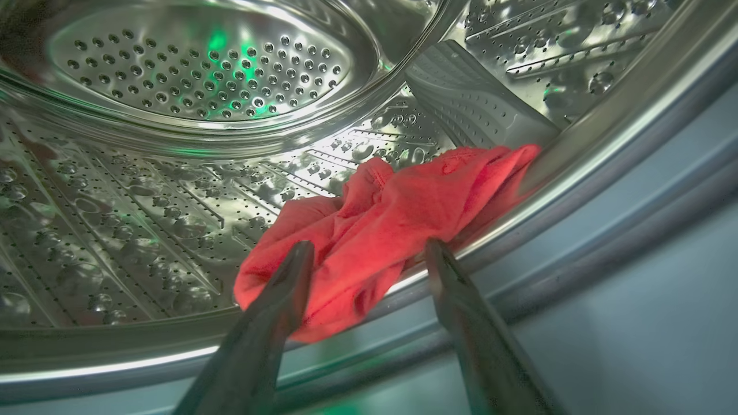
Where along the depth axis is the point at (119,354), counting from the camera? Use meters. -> Around 0.146 m.
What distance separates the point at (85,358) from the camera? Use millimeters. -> Around 140 mm.
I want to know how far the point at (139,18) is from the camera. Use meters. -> Around 0.248 m.
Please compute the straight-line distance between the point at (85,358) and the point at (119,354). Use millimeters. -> Around 16 mm.
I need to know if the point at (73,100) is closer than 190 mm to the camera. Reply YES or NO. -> NO.
